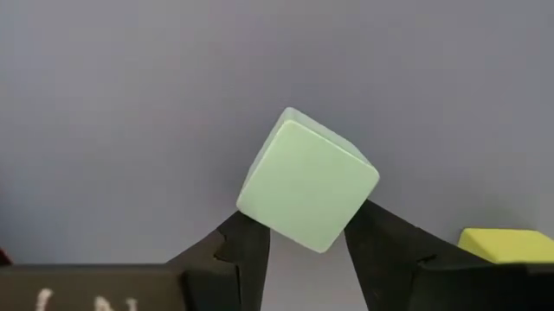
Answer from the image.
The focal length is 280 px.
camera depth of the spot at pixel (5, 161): 4.3 in
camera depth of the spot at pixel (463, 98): 4.0 in
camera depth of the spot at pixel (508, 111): 4.1 in
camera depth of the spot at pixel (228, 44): 3.8 in
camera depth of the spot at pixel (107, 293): 1.4 in
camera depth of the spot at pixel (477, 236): 4.3 in
